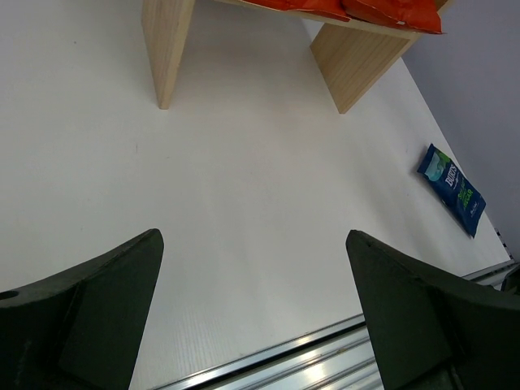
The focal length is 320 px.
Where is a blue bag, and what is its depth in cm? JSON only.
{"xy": [459, 195], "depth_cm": 69.4}
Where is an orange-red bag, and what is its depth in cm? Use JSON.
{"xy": [418, 15], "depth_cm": 44.9}
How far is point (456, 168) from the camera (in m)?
0.727
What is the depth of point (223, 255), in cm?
45.2
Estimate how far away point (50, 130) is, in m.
0.428
